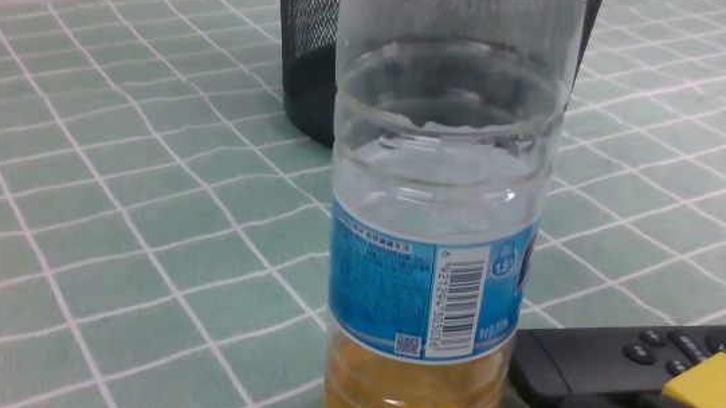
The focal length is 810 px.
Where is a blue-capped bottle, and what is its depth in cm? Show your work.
Pixel: (439, 220)
Opposite edges: (333, 212), (538, 220)
Size in pixels = sqrt((538 - 333)^2 + (220 - 212)^2) = 205 px
True size: about 5.8 cm
Distance from the camera = focal length * true size / size in pixels = 810 * 5.8 / 205 = 22.9 cm
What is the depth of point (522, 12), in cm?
19.5
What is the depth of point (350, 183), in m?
0.224
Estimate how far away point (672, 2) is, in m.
0.727
